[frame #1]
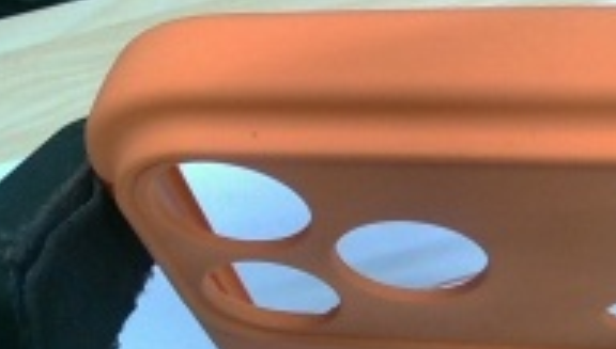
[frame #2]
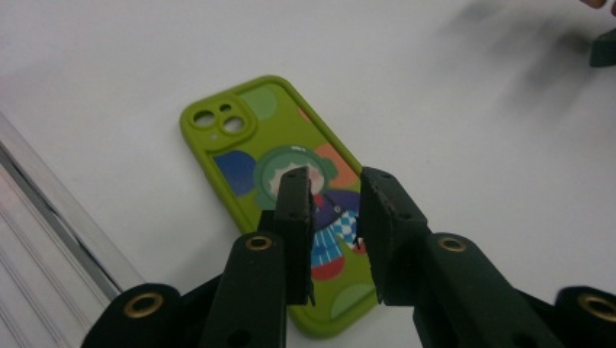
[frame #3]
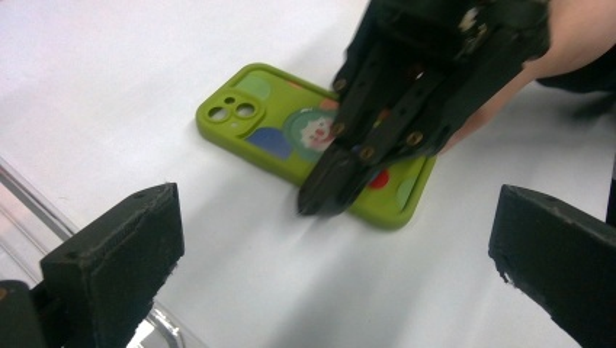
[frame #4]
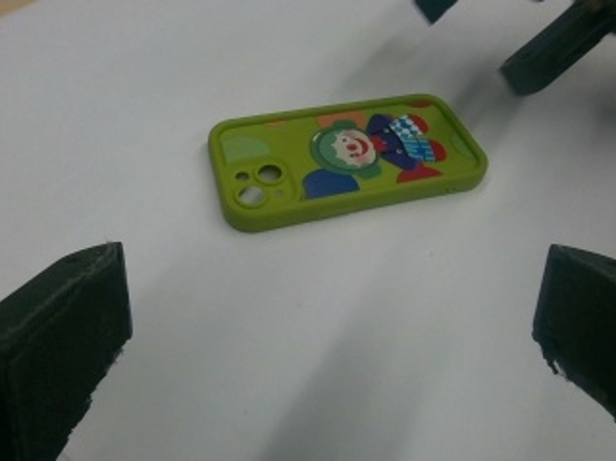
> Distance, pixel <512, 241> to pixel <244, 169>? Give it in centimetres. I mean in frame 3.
15.3
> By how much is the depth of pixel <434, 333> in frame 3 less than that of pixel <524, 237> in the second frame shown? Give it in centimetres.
2.5
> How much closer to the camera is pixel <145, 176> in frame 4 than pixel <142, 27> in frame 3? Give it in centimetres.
4.7
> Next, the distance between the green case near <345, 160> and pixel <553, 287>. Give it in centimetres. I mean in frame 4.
15.8
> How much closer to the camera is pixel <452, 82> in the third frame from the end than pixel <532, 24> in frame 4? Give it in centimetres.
12.2
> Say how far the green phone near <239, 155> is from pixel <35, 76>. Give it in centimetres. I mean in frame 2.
16.0
